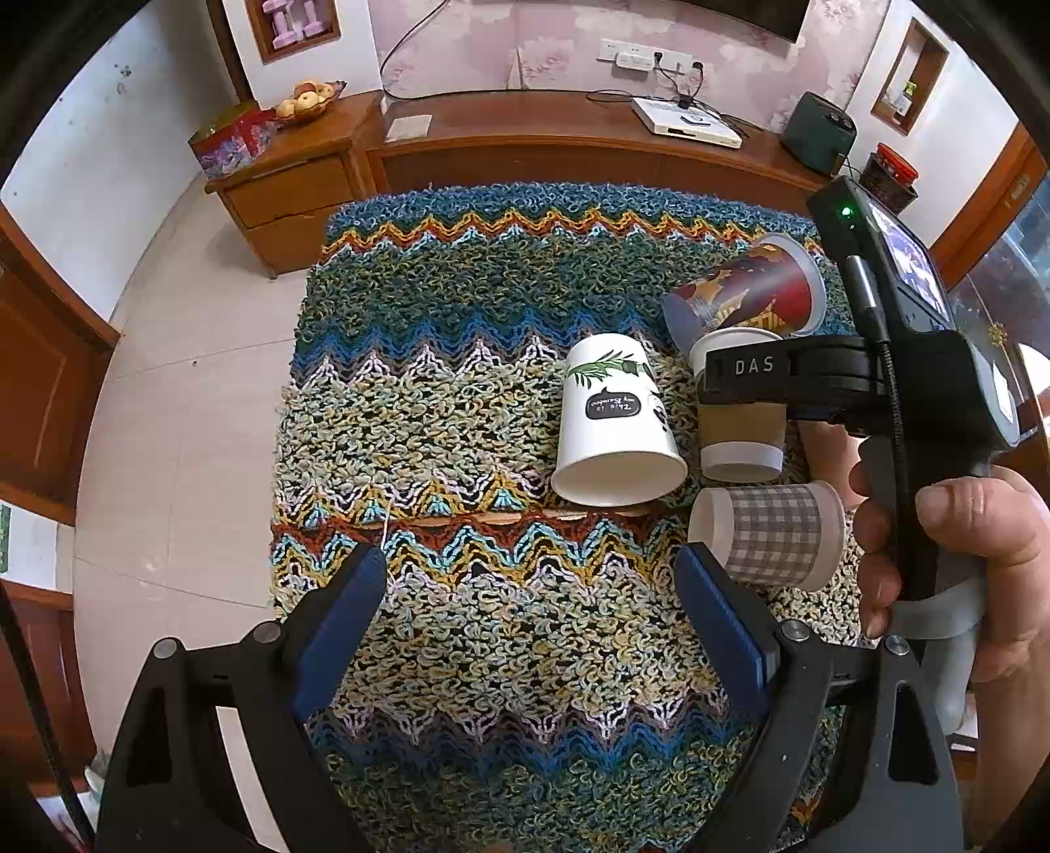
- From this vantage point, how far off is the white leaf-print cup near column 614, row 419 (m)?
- 0.19 m
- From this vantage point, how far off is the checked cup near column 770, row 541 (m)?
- 0.18 m
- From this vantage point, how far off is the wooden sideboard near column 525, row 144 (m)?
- 0.91 m
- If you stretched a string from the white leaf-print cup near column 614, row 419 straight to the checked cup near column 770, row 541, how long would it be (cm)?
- 11 cm
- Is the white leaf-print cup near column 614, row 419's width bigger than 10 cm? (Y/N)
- N
